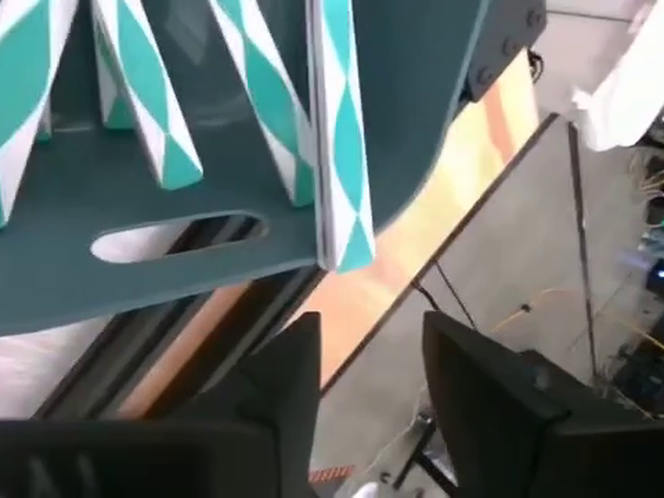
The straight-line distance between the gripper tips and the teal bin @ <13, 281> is 3.0 inches.
